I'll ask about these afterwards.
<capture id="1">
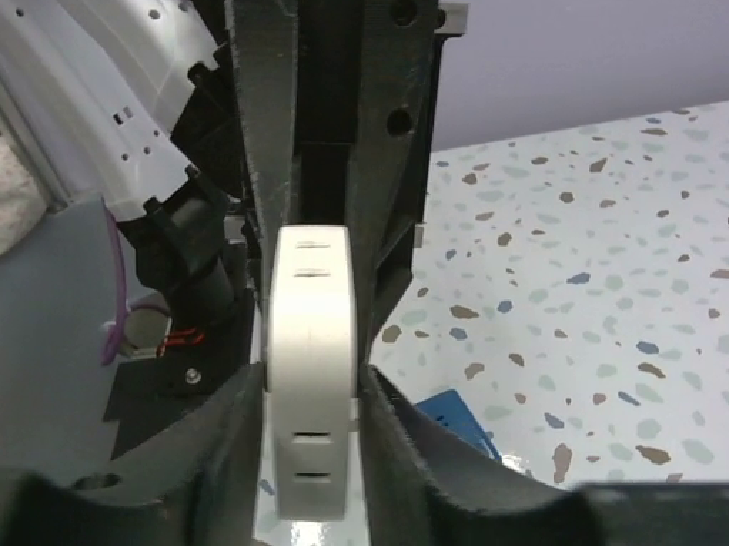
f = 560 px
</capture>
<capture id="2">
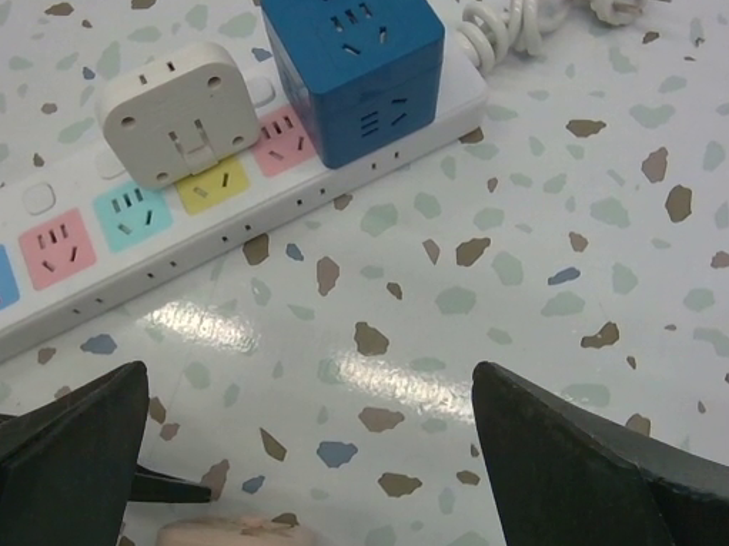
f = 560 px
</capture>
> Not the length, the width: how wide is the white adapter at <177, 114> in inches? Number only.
2.5
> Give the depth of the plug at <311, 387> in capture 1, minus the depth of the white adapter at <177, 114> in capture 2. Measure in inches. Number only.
-5.2
